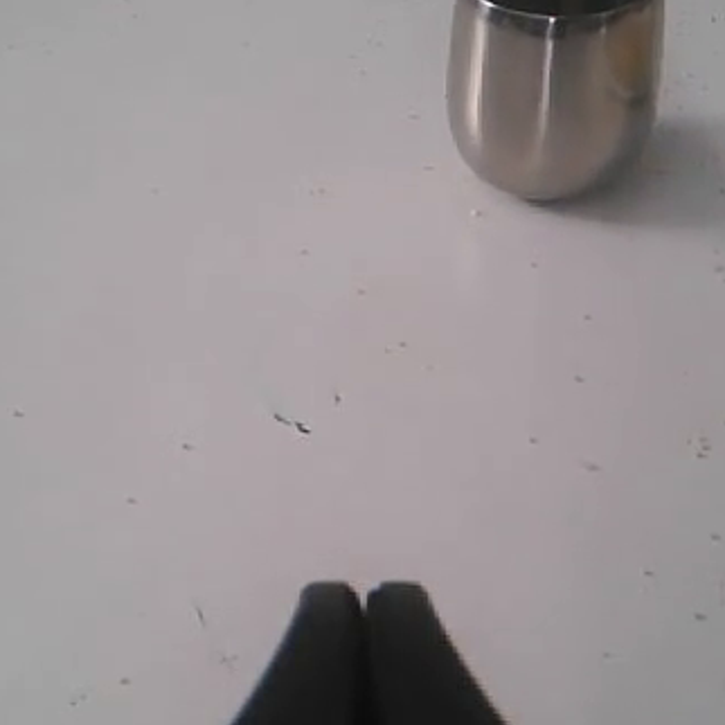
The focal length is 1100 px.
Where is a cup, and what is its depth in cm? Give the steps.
Position in the image: (557, 41)
Endpoints: (451, 57), (657, 75)
Span in pixels = sqrt((657 - 451)**2 + (75 - 57)**2) = 207 px
Real span ~ 6.9 cm
Depth = focal length * real span / span in pixels = 1100 * 6.9 / 207 = 36.7 cm
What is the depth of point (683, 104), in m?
0.449
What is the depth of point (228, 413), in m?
0.333
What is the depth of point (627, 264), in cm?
37.5
